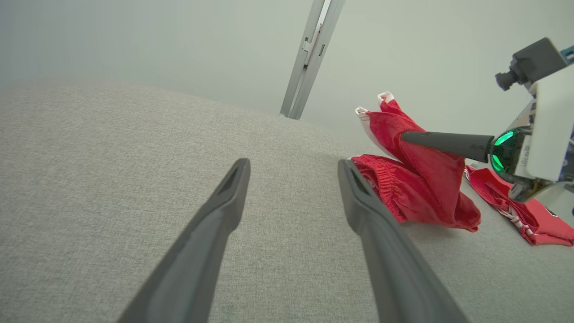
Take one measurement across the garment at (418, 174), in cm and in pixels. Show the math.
Physical size ≈ 18.1 cm
Endpoints: (370, 111), (460, 228)
Size in pixels = √((460 − 370)² + (228 − 111)²) = 148 px
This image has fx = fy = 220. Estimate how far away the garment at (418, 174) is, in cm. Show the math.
Depth = focal length × physical size / size in pixels = 220 × 18.1 / 148 = 26.9 cm
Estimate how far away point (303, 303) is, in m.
0.18
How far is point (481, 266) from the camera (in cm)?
26.9
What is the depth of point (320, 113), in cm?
80.4
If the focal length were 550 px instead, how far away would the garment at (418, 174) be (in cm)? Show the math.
Depth = focal length × physical size / size in pixels = 550 × 18.1 / 148 = 67.3 cm
